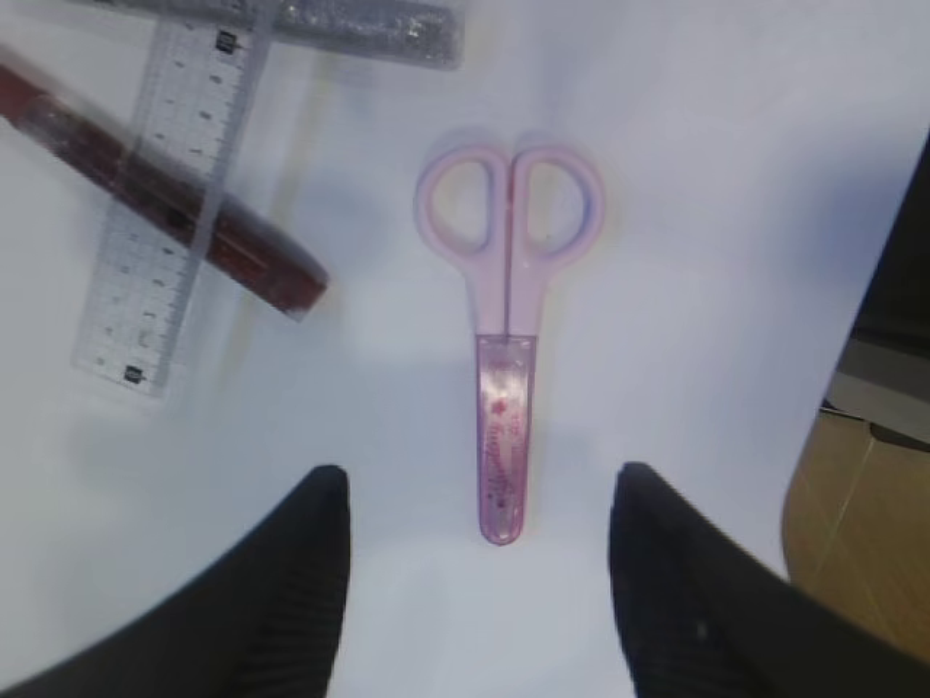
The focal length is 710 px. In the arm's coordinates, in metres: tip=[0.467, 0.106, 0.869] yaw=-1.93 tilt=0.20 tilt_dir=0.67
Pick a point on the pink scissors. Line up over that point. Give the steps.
Pink scissors: pixel (506, 342)
Going straight down, the gripper lands at: (528, 349)
Error right in the image ≈ -0.006 m
Error up in the image ≈ 0.002 m
Image right, in the arm's axes = (cos(yaw), sin(yaw)) = (cos(-1.93), sin(-1.93)) = (-0.352, -0.936)
Image up, in the arm's axes = (-sin(yaw), cos(yaw)) = (0.936, -0.352)
Move = error right × image right + error up × image up = -0.006 × (-0.352, -0.936) + 0.002 × (0.936, -0.352) = (0.004, 0.005) m
Target = tip + move = (0.467, 0.106) + (0.004, 0.005) = (0.471, 0.111) m
Length of the move = √(0.004² + 0.005²) = 0.006 m
Lined up to begin with (within 0.02 m)? 0.006 < 0.02, so yes
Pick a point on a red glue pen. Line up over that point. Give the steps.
Red glue pen: pixel (159, 197)
Going straight down, the gripper lands at: (528, 349)
Error right in the image ≈ -0.109 m
Error up in the image ≈ 0.042 m
Image right, in the arm's axes = (cos(yaw), sin(yaw)) = (cos(-1.93), sin(-1.93)) = (-0.352, -0.936)
Image up, in the arm's axes = (-sin(yaw), cos(yaw)) = (0.936, -0.352)
Move = error right × image right + error up × image up = -0.109 × (-0.352, -0.936) + 0.042 × (0.936, -0.352) = (0.078, 0.087) m
Target = tip + move = (0.467, 0.106) + (0.078, 0.087) = (0.545, 0.193) m
Length of the move = √(0.078² + 0.087²) = 0.117 m
Lined up to begin with (within 0.02 m)? 0.117 ≥ 0.02, so no
